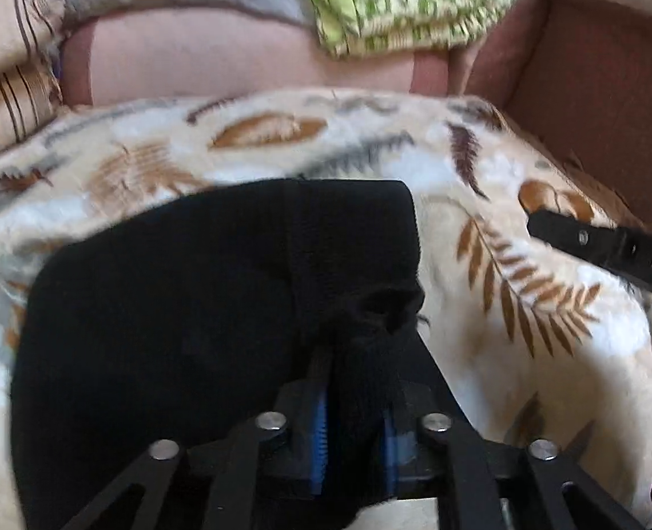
(1) The leaf-print blanket at (517, 300) or the black pants at (214, 335): which one is farther away from the camera?
Solution: leaf-print blanket
(2) What is the range offset of the surface at (444, 237) behind the surface at (288, 455)? (Unit: centimeters) A rough figure will do. Number only.
Solution: 18
(3) Tell which is farther away: the surface at (275, 86) or the surface at (606, 446).
Solution: surface at (275, 86)
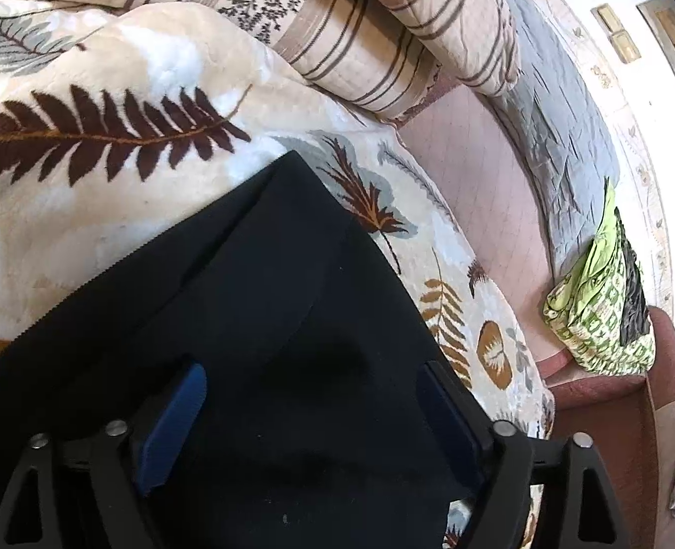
(4) The surface at (269, 237) or the surface at (244, 333): which one is farther away from the camera?
Solution: surface at (269, 237)
(5) What is the range offset of the surface at (460, 97) behind the leaf-print blanket at (78, 195)? (Unit: centimeters) A rough figure will do. Number only.
Solution: 37
(6) Tell which is farther away: the surface at (258, 52) or the black pants at (237, 314).
Solution: surface at (258, 52)
